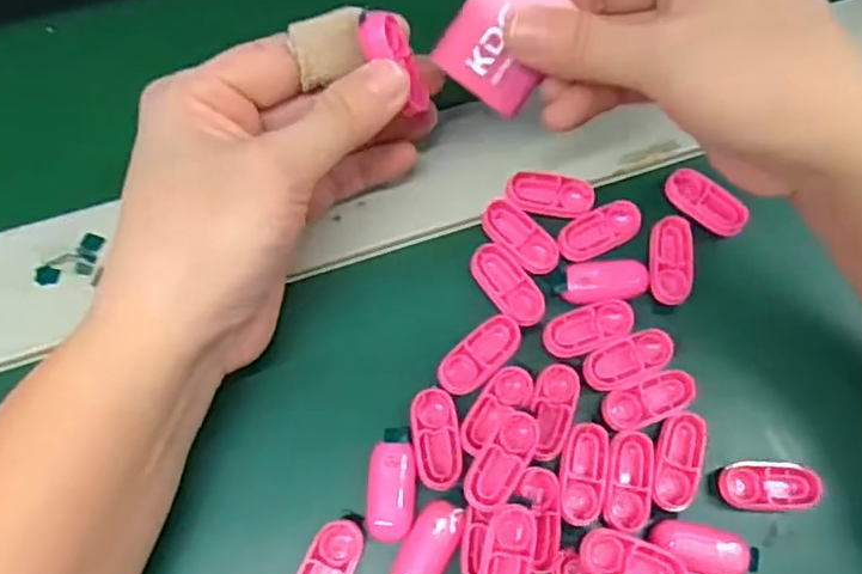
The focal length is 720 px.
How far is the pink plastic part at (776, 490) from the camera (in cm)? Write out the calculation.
Edge pixels: (715, 484), (823, 488)
Physical span: about 3.8 cm
Span in the image = sqrt((823 - 715)^2 + (488 - 484)^2) = 108 px
Distance = focal length * physical span / span in the image = 720 * 3.8 / 108 = 25.3 cm
